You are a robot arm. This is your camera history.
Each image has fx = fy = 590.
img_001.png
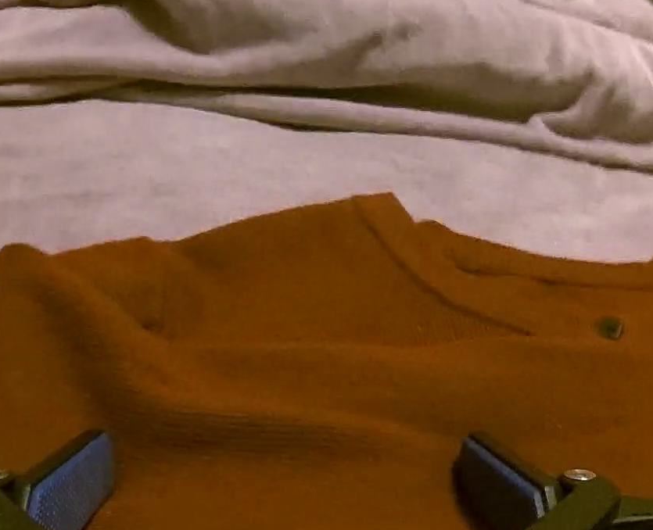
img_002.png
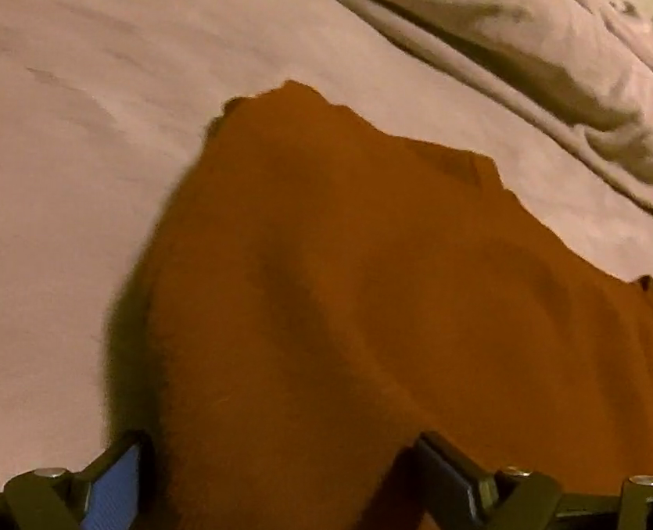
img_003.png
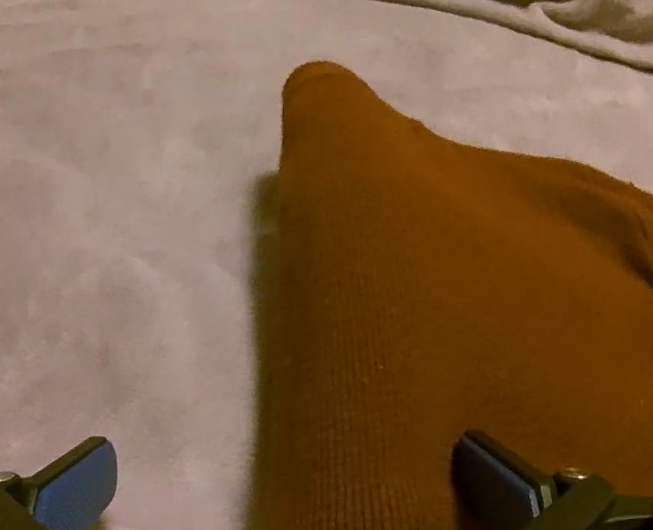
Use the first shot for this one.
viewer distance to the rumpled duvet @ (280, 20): 412 millimeters
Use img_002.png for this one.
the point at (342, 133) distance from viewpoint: 251 millimeters
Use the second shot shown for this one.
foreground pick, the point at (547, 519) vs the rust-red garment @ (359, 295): the point at (547, 519)
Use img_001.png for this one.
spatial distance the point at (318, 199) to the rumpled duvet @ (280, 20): 185 millimeters
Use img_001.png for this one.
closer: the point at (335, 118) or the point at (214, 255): the point at (214, 255)
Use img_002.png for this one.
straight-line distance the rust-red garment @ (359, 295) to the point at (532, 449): 85 millimeters
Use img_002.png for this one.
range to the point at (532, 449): 194 millimeters
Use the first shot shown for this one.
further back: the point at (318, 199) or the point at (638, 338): the point at (318, 199)
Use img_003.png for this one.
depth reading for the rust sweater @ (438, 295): 172 millimeters
